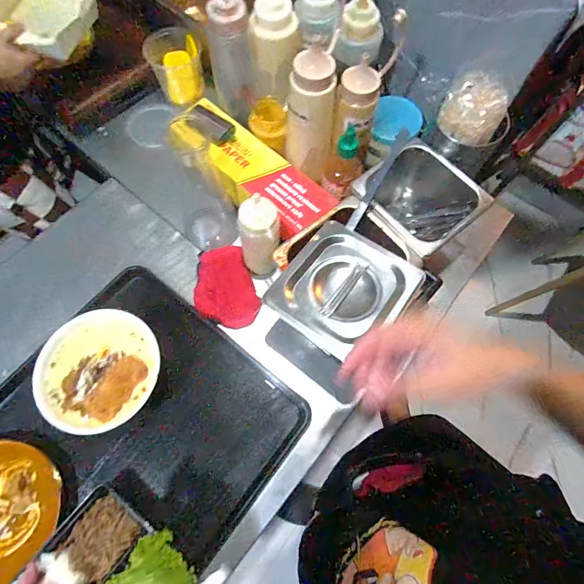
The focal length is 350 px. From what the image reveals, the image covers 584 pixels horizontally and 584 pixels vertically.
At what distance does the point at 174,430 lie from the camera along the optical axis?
536 millimetres

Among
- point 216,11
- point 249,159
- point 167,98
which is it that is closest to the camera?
point 216,11

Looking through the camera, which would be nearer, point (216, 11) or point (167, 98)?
point (216, 11)

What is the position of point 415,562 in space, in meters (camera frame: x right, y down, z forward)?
(0.098, 0.214, 0.279)

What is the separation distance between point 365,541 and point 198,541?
0.261m

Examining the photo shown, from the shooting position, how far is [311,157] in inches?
23.74

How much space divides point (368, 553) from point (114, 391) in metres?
0.397

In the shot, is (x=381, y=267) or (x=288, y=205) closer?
(x=381, y=267)

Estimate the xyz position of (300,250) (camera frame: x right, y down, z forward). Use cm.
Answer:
(1.2, -6.0, 51.8)

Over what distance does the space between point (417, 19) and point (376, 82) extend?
0.204 meters

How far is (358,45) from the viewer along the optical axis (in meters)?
0.548

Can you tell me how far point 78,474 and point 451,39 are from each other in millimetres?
918

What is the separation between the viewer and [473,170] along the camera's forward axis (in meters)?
0.665

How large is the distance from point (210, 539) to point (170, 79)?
0.889m

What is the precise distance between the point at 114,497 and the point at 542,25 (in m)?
0.921

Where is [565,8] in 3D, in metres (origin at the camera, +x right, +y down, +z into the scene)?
(0.370, -0.383, 0.477)

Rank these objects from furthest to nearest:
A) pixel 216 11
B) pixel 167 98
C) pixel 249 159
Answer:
pixel 167 98 > pixel 249 159 > pixel 216 11

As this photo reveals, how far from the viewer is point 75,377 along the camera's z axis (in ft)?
1.714

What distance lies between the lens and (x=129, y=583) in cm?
47.3

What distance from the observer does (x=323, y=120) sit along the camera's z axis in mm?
569

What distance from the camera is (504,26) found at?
0.544m

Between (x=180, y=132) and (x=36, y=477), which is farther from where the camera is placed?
(x=180, y=132)

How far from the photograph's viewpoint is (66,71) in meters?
0.706
